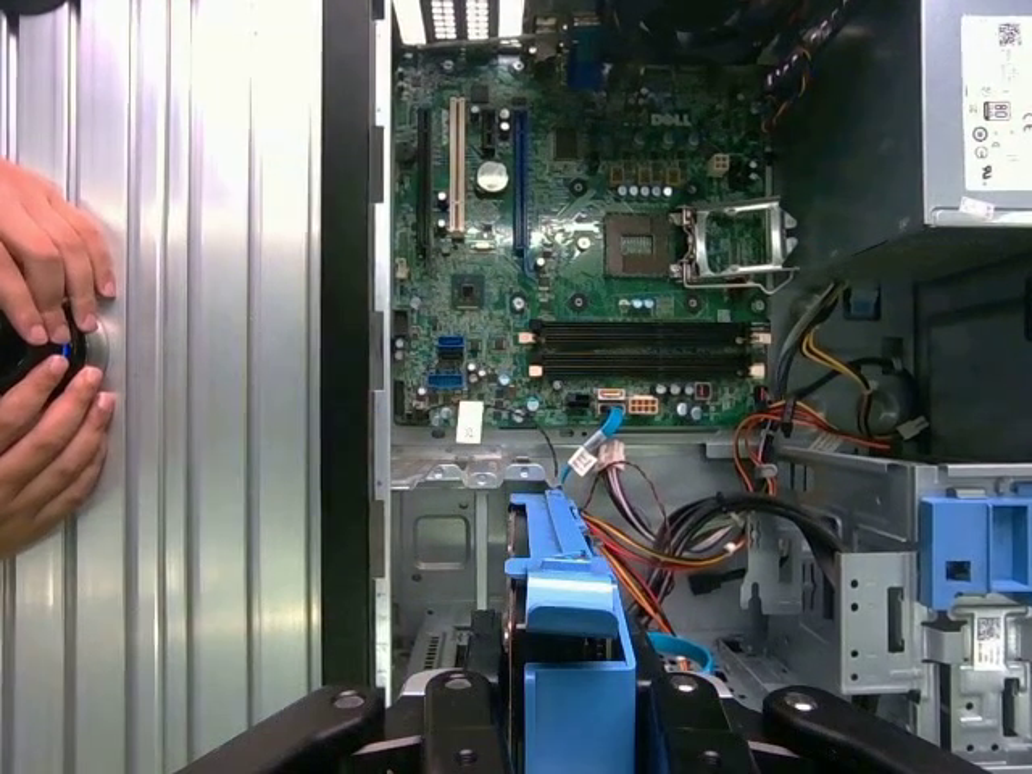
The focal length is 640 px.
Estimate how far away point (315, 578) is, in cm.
42.4
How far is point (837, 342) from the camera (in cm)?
42.9
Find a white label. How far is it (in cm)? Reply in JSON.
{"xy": [471, 410], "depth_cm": 35.5}
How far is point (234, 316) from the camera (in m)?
0.422
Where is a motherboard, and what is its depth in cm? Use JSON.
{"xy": [550, 184], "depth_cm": 41.3}
